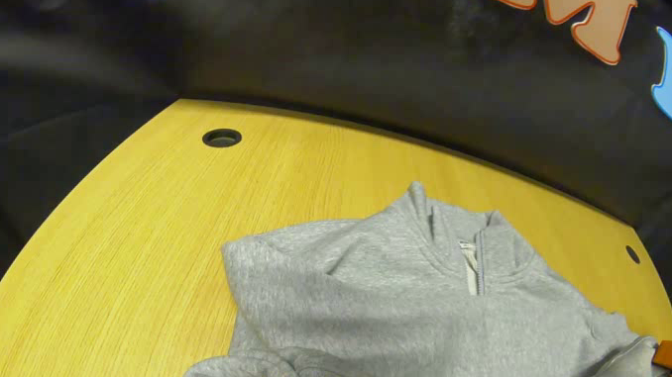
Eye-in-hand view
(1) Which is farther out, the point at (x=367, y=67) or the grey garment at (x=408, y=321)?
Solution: the point at (x=367, y=67)
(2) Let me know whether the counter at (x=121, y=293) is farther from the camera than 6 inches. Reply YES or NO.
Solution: YES
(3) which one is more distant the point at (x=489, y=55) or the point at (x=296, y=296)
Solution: the point at (x=489, y=55)
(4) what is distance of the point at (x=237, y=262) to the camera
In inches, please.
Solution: 8.5 inches
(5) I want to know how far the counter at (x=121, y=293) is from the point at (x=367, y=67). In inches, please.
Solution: 15.3 inches
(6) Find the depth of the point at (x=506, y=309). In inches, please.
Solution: 9.7 inches
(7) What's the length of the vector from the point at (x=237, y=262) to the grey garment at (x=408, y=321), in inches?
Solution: 5.4 inches
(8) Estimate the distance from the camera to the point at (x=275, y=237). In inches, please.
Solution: 10.2 inches
